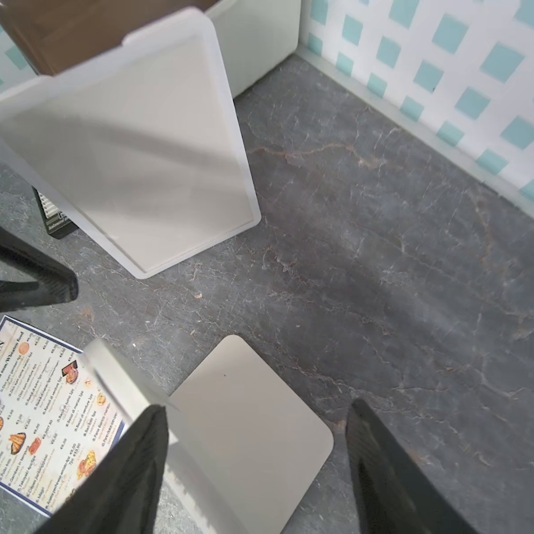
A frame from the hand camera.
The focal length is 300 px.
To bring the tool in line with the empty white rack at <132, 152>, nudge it left.
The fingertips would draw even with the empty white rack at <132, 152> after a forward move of 18.6 cm.
